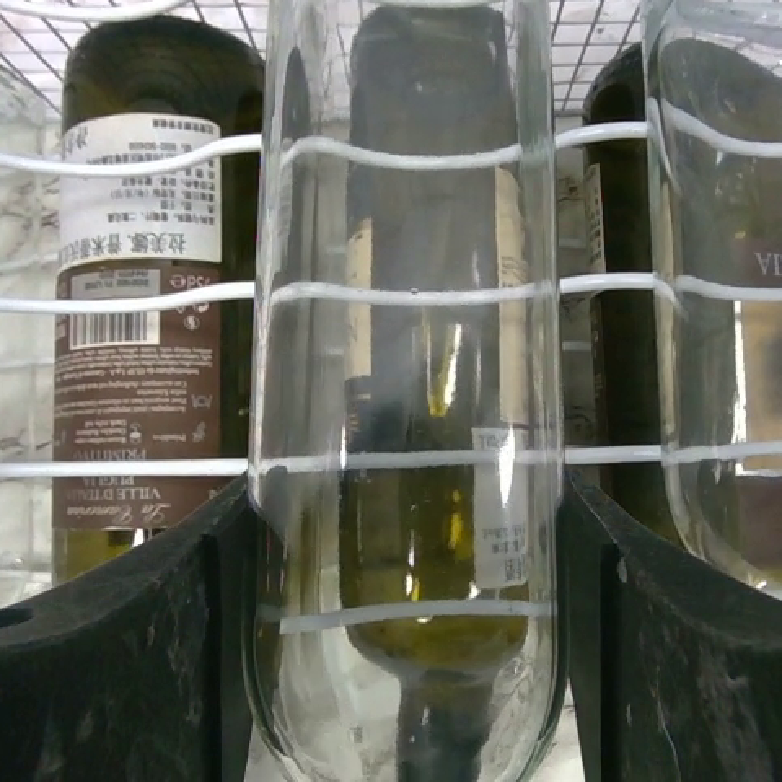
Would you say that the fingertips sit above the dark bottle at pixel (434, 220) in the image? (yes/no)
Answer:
No.
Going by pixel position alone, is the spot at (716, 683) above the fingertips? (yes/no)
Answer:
No.
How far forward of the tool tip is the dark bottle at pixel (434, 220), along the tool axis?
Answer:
3.2cm.
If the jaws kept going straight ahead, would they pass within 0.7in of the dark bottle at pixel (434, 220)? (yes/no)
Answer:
No.
